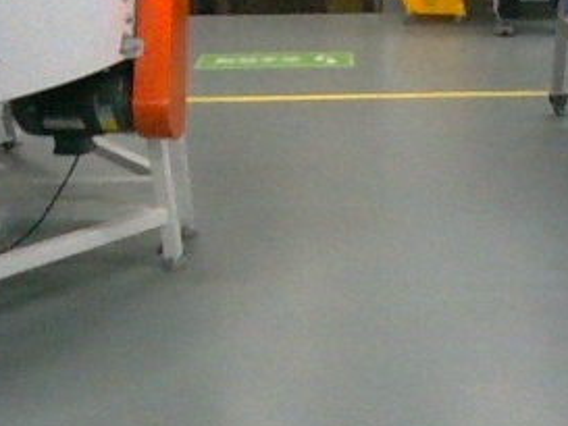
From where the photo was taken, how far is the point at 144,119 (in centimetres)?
200.5

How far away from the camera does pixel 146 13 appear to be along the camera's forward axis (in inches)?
79.25

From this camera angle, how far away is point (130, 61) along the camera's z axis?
203.9 cm

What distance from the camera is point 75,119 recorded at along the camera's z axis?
2.05 m

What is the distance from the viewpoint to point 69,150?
6.953 feet

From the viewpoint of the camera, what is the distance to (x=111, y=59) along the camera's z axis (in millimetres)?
1949
